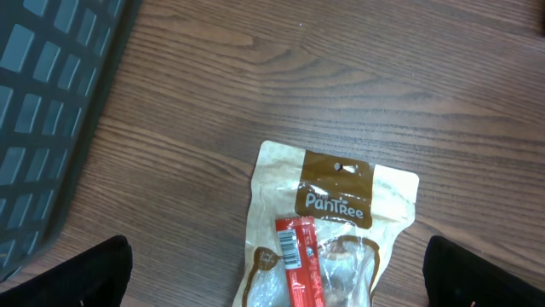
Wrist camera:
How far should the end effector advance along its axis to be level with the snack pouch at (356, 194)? Roughly 5.7 inches
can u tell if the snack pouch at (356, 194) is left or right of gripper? Right
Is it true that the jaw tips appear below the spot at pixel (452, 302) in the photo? No
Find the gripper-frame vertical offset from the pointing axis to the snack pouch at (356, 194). Down by 2.9 inches
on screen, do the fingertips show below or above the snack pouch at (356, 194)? Below
